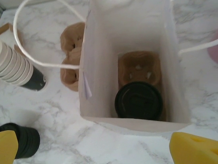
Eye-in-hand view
<question>Is the cardboard carrier near (140,68) within a radius of 20 cm around the gripper fingertips?</question>
<answer>No</answer>
<question>Move the jaws to point at the paper bag near (124,6): how far each way?</question>
<answer>Right: 5.4 cm and up: 7.4 cm</answer>
<question>Side offset from my fingertips to the coffee near (139,100)?</question>
<answer>Right: 8.5 cm</answer>
<question>How far in front of the tool tip does the paper bag near (124,6) sit along the gripper's pointing direction, ignoring sideways offset?</question>
<answer>23.8 cm</answer>
<question>At what distance from the camera does the coffee near (139,100) appear?</question>
<answer>29.3 cm</answer>
